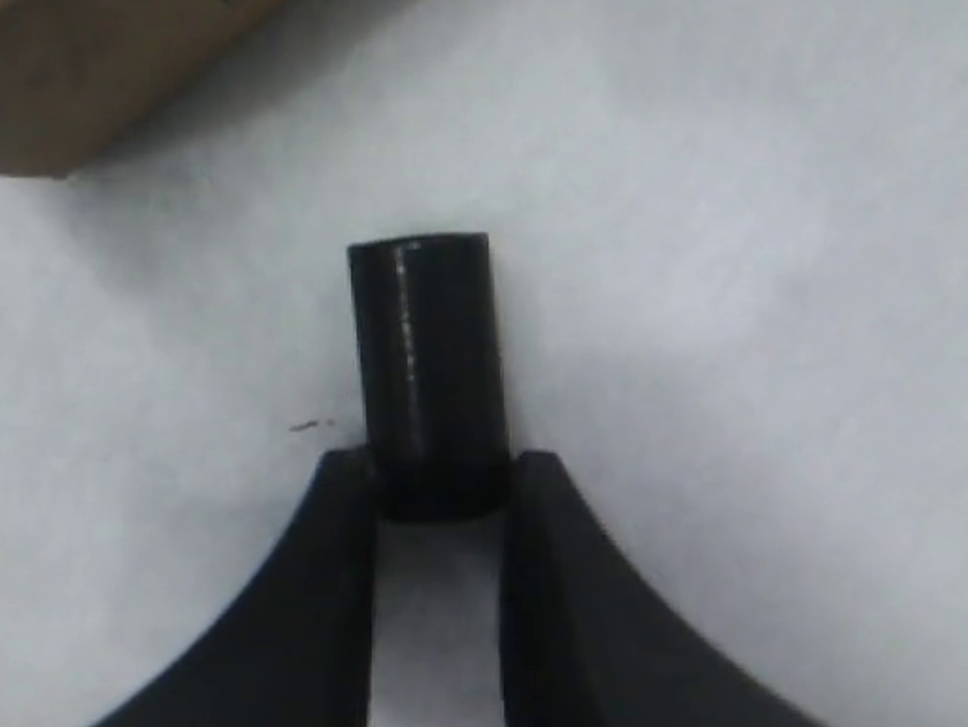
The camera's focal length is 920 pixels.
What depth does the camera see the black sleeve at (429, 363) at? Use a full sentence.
The camera is separated from the black sleeve at (429, 363) by 11.0 centimeters.

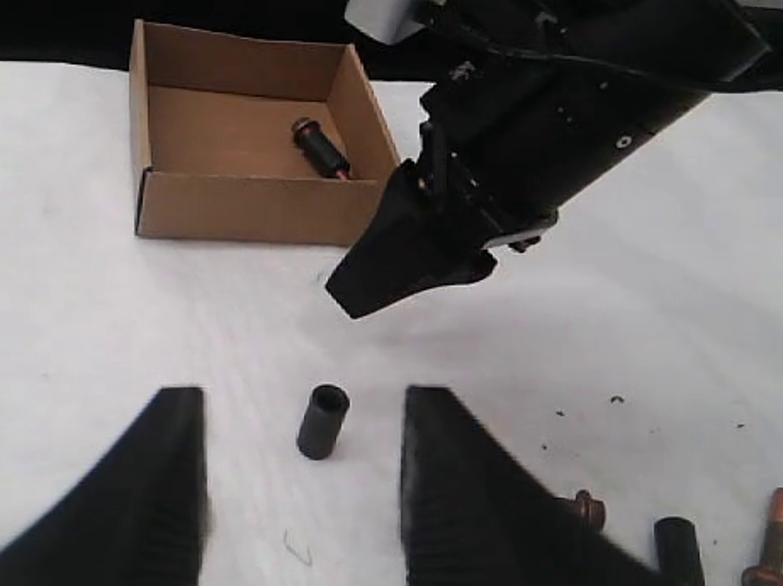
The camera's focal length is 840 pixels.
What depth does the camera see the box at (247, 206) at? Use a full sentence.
The camera is separated from the box at (247, 206) by 46.3 centimeters.

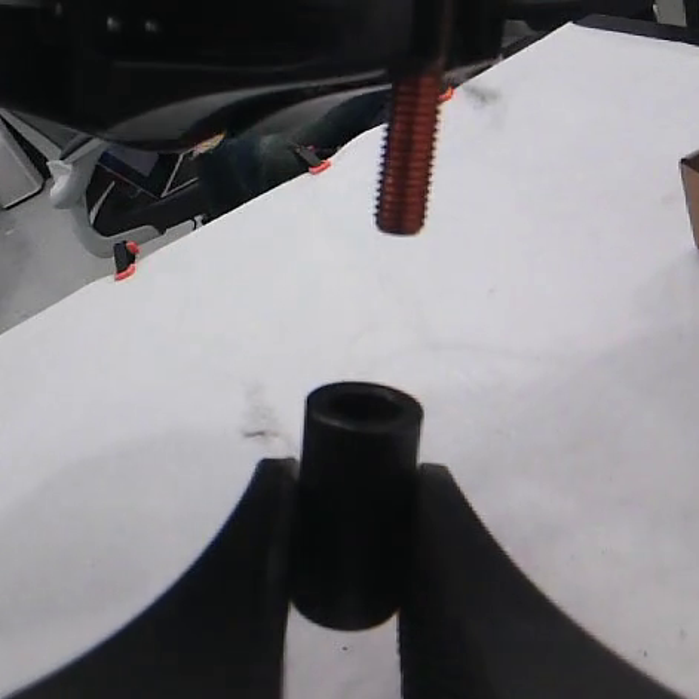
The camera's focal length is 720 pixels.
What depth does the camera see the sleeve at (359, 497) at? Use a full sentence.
The camera is separated from the sleeve at (359, 497) by 10.3 centimeters.

